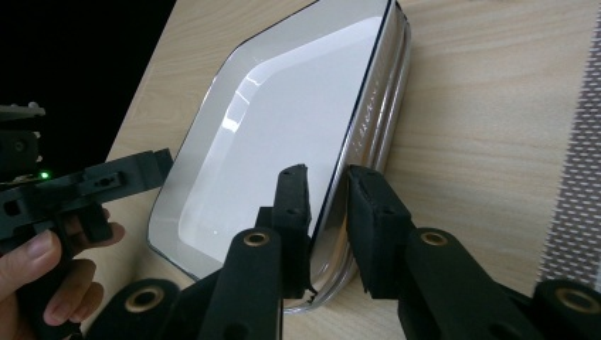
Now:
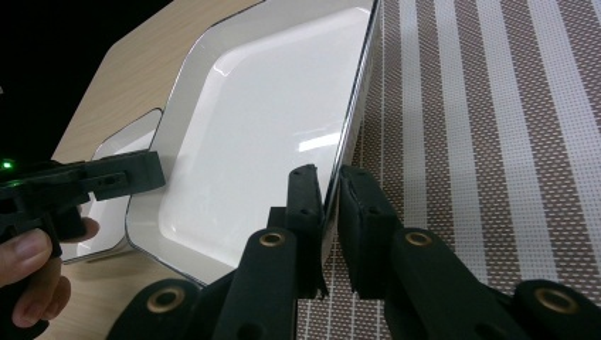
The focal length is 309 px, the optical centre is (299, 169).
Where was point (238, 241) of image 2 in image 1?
out of view
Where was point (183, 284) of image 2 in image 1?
on the gripper
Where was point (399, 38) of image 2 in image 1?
out of view
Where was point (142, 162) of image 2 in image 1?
moved
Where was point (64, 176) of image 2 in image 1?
moved
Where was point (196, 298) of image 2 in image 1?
on the gripper
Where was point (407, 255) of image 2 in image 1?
on the gripper
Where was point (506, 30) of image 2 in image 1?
out of view
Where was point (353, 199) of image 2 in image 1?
on the gripper
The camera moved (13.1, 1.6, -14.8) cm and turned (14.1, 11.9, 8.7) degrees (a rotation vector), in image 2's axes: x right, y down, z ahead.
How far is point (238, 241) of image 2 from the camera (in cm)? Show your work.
Match in image 1: out of view, so can't triangulate
Estimated depth ≈ 15.1 cm
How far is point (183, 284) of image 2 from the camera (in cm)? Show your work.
Match in image 1: it moves with the camera, so can't triangulate
Estimated depth ≈ 5.8 cm
